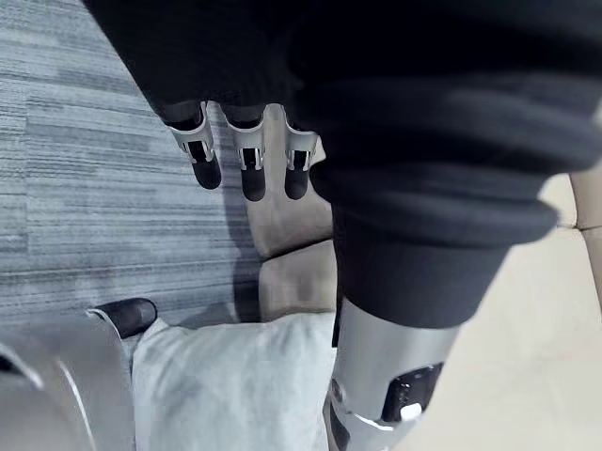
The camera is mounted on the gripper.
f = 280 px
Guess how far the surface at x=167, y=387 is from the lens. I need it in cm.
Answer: 37.9cm
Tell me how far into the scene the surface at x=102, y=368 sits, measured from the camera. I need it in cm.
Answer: 17.3cm
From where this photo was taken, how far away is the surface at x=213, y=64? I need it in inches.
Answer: 2.6in
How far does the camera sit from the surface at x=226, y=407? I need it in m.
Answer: 0.320m
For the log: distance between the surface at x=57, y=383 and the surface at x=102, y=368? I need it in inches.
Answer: 1.5in
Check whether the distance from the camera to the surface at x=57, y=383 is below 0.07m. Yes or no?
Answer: no
